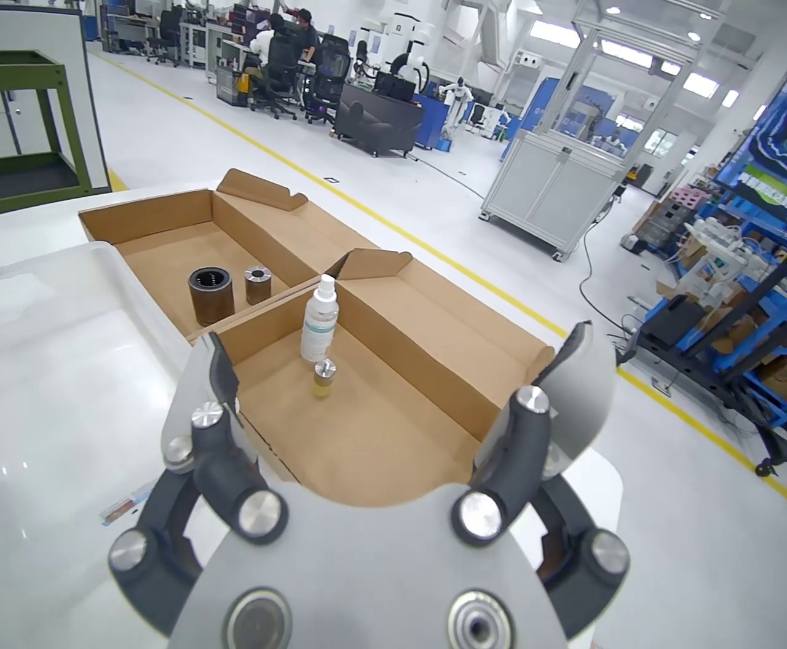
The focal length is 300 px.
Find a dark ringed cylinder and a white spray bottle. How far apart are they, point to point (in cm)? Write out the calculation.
Dark ringed cylinder: pixel (211, 294), depth ≈ 36.8 cm
White spray bottle: pixel (320, 326), depth ≈ 36.9 cm
Difference in the image plane ≈ 14.3 cm
Depth difference = 36.9 - 36.8 = 0.1 cm
Distance = √(difference in the image plane² + depth difference²) = √(14.3² + 0.1²) = 14.3 cm
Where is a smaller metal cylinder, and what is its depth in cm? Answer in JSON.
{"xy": [256, 284], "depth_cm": 43.6}
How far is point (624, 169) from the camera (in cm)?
227.6
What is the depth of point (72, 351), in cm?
33.8
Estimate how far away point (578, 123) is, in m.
2.499
